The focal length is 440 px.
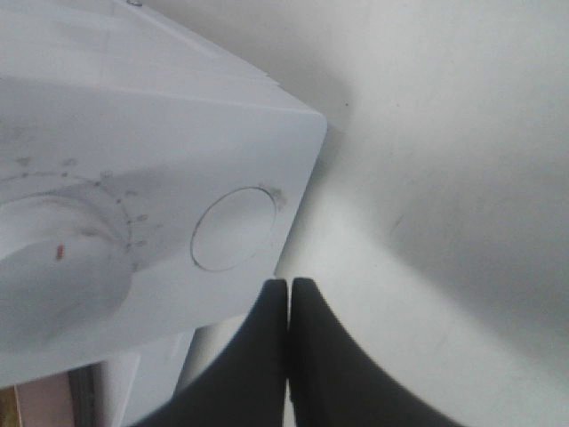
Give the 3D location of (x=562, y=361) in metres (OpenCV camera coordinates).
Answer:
(0.077, 0.046, 0.123)

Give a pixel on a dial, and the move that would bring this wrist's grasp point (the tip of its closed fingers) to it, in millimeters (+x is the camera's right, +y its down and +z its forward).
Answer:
(53,268), offset (-51, -15, -22)

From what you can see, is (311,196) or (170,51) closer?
(170,51)

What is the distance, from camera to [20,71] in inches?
3.68

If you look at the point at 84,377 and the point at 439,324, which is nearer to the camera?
the point at 439,324

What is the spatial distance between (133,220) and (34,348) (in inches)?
1.53

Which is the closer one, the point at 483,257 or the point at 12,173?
the point at 12,173

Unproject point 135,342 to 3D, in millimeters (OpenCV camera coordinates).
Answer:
(-51, 50, 154)

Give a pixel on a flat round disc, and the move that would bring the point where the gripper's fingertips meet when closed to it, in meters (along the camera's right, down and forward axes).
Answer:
(233,229), offset (-0.018, -0.020, 0.034)

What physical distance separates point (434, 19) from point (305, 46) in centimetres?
5.9

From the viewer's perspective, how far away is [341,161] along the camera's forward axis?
17.8cm

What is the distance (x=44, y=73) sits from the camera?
97 millimetres

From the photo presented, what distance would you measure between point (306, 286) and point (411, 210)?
6.1cm

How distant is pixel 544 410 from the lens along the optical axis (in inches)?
5.00

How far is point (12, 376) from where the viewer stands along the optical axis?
0.426 ft

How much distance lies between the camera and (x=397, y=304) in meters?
0.161

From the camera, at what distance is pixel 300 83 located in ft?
0.633

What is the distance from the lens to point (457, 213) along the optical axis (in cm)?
14.4
